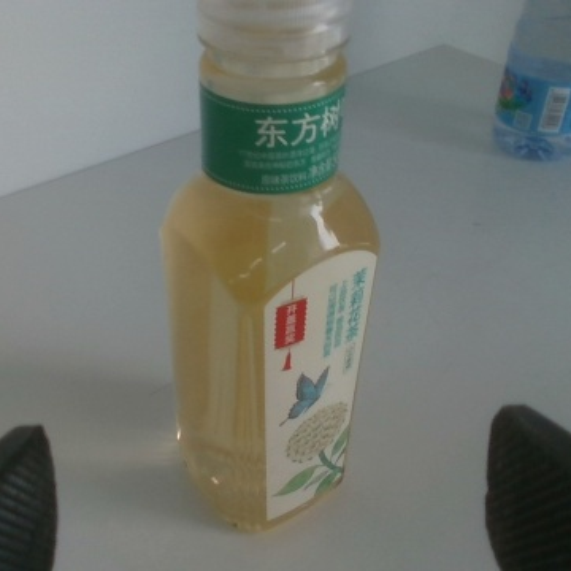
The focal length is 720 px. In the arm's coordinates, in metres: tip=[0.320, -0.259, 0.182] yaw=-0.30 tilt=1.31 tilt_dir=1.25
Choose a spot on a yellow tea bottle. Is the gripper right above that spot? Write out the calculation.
Yellow tea bottle: pixel (268, 232)
Spot straight below the gripper: below the image
Gap right in the image ≈ 0.002 m
Gap up in the image ≈ 0.093 m
Image right, in the arm's axes = (cos(yaw), sin(yaw)) = (cos(-0.30), sin(-0.30)) = (0.955, -0.296)
Image up, in the arm's axes = (-sin(yaw), cos(yaw)) = (0.296, 0.955)
Move = gap right * image right + gap up * image up = 0.002 * (0.955, -0.296) + 0.093 * (0.296, 0.955) = (0.029, 0.088) m
Target = tip + move = (0.320, -0.259) + (0.029, 0.088) = (0.349, -0.171) m
Distance to move = sqrt(0.029^2 + 0.088^2) = 0.093 m
Lined up (within 0.02 m)? 0.093 >= 0.02, so no
